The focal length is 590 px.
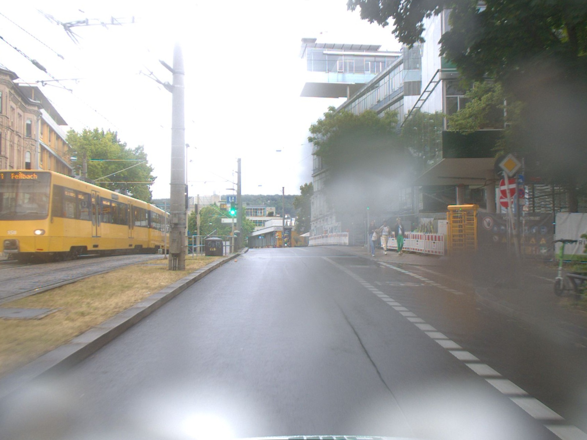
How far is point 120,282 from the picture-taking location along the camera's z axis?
13822 mm

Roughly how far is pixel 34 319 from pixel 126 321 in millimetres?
1246

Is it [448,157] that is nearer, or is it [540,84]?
[540,84]

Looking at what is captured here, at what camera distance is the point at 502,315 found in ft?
35.3

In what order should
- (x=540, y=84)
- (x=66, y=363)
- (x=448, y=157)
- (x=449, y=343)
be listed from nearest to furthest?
1. (x=66, y=363)
2. (x=449, y=343)
3. (x=540, y=84)
4. (x=448, y=157)

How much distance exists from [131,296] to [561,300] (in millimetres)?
8243

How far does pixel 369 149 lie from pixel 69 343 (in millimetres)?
46668

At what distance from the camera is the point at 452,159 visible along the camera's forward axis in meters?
30.2

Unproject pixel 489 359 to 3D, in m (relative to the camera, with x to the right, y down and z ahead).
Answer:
(2.28, 1.55, 6.86)

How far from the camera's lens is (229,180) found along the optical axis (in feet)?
149

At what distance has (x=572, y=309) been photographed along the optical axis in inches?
408

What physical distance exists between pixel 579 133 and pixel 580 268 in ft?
8.35

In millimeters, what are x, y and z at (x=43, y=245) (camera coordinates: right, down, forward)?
(-9410, 912, 22529)

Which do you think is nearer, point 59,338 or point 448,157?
point 59,338

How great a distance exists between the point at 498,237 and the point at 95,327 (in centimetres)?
2058

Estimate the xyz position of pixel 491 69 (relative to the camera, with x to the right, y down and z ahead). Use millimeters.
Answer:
(3800, -2745, 11282)

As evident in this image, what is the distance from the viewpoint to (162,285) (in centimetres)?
1286

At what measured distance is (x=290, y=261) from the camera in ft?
82.5

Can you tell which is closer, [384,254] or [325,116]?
[384,254]

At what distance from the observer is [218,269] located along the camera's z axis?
19453 mm

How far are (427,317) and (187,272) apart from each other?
7955 millimetres

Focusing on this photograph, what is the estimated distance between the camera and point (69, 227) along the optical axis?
24380 millimetres

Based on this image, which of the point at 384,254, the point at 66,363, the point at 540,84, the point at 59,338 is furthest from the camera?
the point at 384,254
